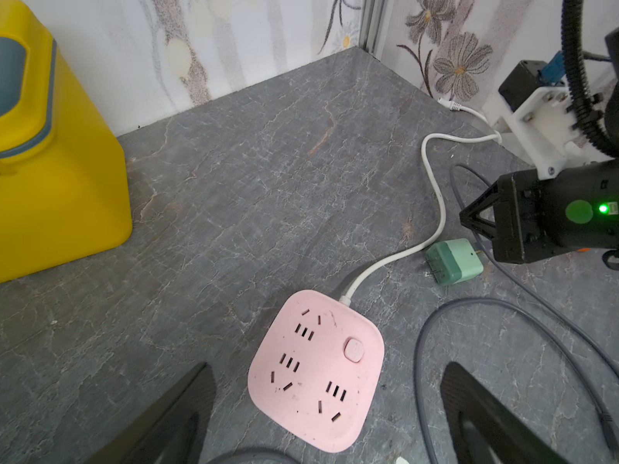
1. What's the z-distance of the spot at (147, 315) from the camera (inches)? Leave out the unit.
9.9
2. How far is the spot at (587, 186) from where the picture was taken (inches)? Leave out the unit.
6.3
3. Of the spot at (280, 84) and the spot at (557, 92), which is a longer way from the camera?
spot at (280, 84)
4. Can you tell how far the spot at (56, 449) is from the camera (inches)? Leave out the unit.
8.0
